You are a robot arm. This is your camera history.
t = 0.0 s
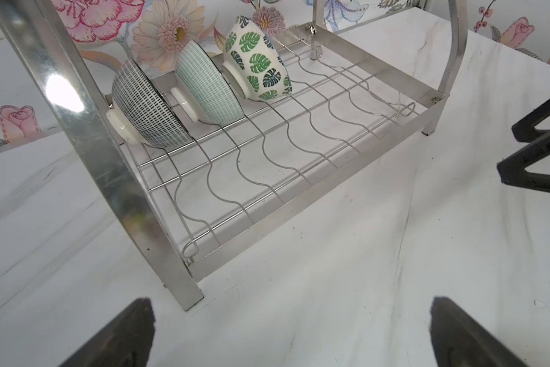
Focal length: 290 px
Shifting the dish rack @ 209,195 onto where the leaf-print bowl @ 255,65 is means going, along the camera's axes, 0.058 meters right, 0.153 meters up and 0.000 meters forward.
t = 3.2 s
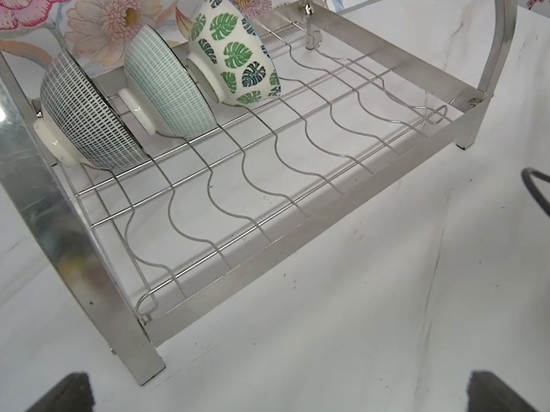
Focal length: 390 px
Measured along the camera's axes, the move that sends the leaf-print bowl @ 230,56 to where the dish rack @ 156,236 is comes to 0.069 meters left, 0.158 meters down and 0.002 meters back.
